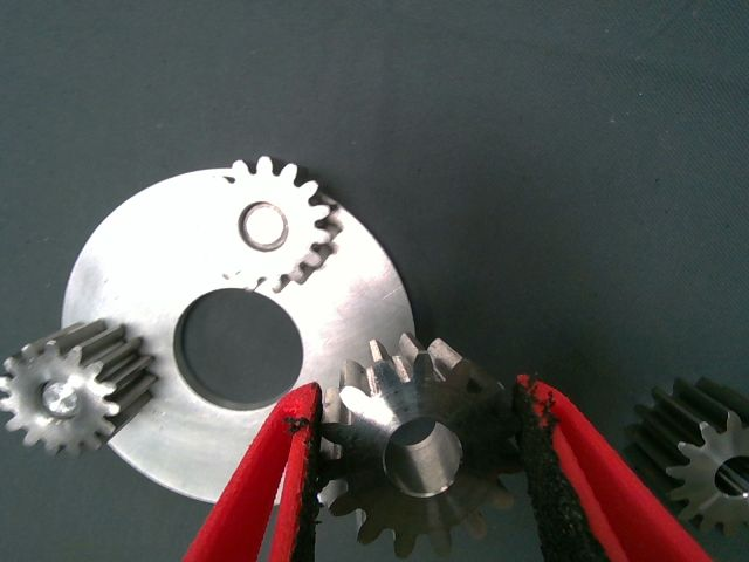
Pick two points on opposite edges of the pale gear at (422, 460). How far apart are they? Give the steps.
Actual size ≈ 3.9 cm
Edges: (415, 338), (427, 534)
Size in pixels = √((427 − 415)² + (534 − 338)²) = 196 px
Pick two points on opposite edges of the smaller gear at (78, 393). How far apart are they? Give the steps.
Actual size ≈ 4.1 cm
Edges: (53, 334), (101, 444)
Size in pixels = √((101 − 53)² + (444 − 334)²) = 120 px
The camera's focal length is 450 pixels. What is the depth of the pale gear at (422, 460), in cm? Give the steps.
Depth = focal length × actual size / size in pixels = 450 × 3.9 / 196 = 9.0 cm
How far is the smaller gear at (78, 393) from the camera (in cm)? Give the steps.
Depth = focal length × actual size / size in pixels = 450 × 4.1 / 120 = 15.4 cm
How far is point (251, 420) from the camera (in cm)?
18.1
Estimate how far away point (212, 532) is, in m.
0.061
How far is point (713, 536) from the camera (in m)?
0.198
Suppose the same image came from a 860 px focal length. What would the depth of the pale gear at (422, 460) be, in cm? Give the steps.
Depth = focal length × actual size / size in pixels = 860 × 3.9 / 196 = 17.1 cm
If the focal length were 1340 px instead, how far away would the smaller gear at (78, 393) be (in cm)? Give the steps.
Depth = focal length × actual size / size in pixels = 1340 × 4.1 / 120 = 45.8 cm
